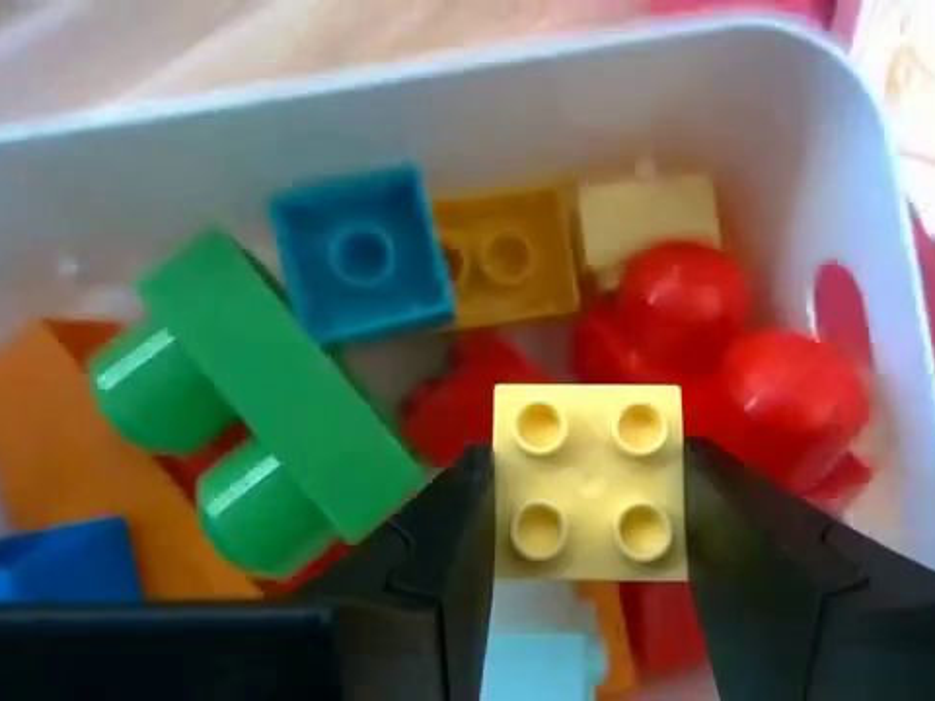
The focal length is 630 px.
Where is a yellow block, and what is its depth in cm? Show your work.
Location: (589, 483)
Edge pixels: (590, 384), (590, 581)
Size in the image = 581 − 384 = 197 px
Real size ≈ 3.1 cm
Distance from the camera = focal length × real size / size in the image = 630 × 3.1 / 197 = 9.9 cm
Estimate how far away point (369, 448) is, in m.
0.118
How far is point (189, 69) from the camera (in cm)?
17.8
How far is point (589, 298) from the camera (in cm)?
15.6
